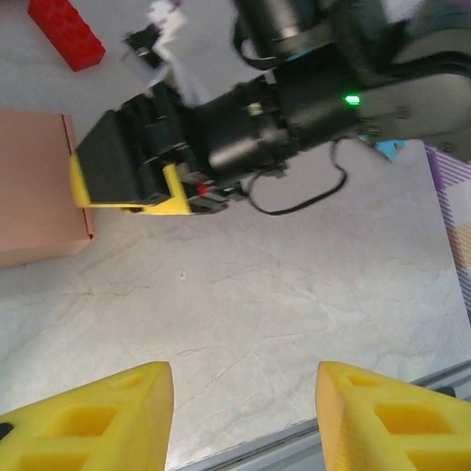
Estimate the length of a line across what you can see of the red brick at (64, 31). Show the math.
Real size: about 3.6 cm
Edge pixels: (50, 42), (82, 18)
Size in pixels = sqrt((82 - 50)^2 + (42 - 18)^2) = 40 px
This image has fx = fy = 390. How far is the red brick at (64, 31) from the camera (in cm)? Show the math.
Distance from the camera = focal length * real size / size in pixels = 390 * 3.6 / 40 = 35.1 cm
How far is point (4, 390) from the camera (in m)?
0.262
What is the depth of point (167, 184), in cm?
23.9
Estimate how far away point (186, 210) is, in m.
0.305
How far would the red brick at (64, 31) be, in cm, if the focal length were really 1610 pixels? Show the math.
Distance from the camera = focal length * real size / size in pixels = 1610 * 3.6 / 40 = 144.9 cm
